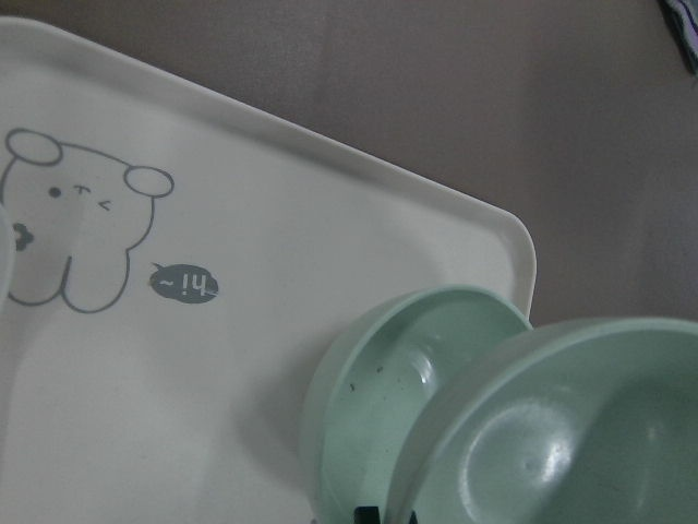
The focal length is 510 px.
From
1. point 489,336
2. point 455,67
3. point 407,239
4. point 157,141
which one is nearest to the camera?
point 157,141

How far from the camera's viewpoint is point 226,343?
226mm

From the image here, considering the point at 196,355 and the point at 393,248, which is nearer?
the point at 196,355

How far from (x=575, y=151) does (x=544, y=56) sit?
69 mm

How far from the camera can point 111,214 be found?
203 mm

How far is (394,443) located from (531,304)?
148mm

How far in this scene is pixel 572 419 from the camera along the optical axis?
20.0cm

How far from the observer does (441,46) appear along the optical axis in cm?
29.6

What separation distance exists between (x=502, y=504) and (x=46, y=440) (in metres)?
0.177

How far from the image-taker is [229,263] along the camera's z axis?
22.8cm

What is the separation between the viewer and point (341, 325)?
0.842ft

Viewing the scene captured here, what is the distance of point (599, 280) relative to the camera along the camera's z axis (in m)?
0.372

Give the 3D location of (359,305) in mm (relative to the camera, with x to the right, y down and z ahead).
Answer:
(5, 21, 263)

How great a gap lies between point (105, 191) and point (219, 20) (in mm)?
94

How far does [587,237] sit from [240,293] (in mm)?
261

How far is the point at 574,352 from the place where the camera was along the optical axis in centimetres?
17.9

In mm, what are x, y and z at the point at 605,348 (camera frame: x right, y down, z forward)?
(90, 29, 178)

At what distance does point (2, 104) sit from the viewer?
0.183 meters

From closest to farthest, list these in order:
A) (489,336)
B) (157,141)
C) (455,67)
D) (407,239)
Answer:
(157,141) < (489,336) < (407,239) < (455,67)

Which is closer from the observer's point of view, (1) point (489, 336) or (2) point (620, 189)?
(1) point (489, 336)

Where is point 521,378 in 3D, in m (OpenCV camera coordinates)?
(0.064, 0.042, 0.187)

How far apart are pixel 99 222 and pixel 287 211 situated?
0.081 m

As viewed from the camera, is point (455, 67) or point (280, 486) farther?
point (455, 67)
